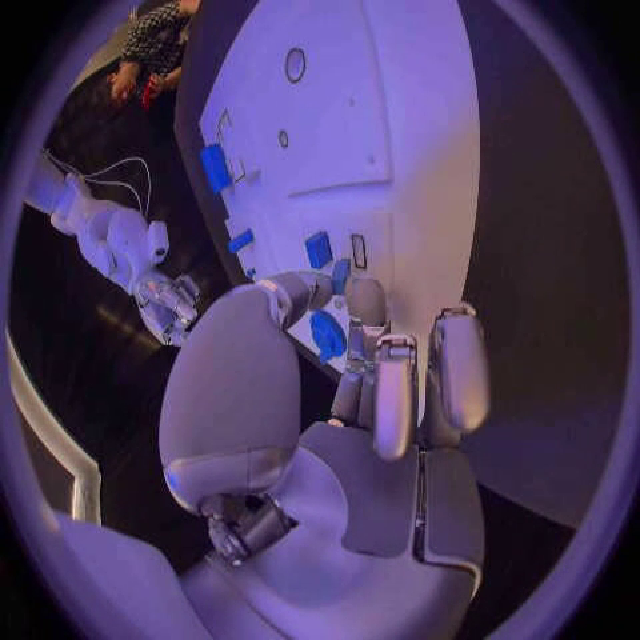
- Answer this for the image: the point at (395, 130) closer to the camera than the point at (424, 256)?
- Yes
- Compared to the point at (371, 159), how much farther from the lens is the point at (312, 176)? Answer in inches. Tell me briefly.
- Looks like 1.4 in.
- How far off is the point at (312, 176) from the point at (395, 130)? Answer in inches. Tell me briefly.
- ~2.8 in
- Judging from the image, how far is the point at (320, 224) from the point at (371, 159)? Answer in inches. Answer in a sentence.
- I get 2.8 in.
